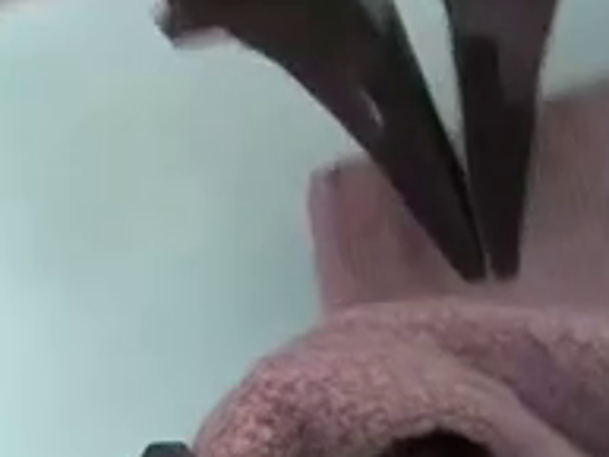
### Could you tell me how far apart the surface at column 465, row 206 and the surface at column 93, row 222 really are? Use a full sentence.
Between the surface at column 465, row 206 and the surface at column 93, row 222, the distance is 11.6 cm.

### distance from camera to the surface at column 93, row 222? Use a full sentence.
In camera coordinates, the surface at column 93, row 222 has a depth of 27.8 cm.

### Which of these is closer to the viewer: the surface at column 478, row 237 or the surface at column 108, row 228? Use a full sentence.
Of the surface at column 478, row 237 and the surface at column 108, row 228, the one in front from the camera's view is the surface at column 478, row 237.

### How far is the surface at column 465, row 206 from where the picture was taken? Use a full sentence.
The range from the camera to the surface at column 465, row 206 is 20.2 cm.

### what is distance of the surface at column 178, row 118 to the camera
Use a full sentence.
The camera sees the surface at column 178, row 118 at a depth of 28.2 cm.

### i need the depth for the surface at column 74, row 367
Use a full sentence.
The depth of the surface at column 74, row 367 is 26.2 cm.

### Estimate the distance between the camera and the surface at column 282, row 121. Use a full sentence.
The surface at column 282, row 121 appears at a camera distance of 26.8 cm.

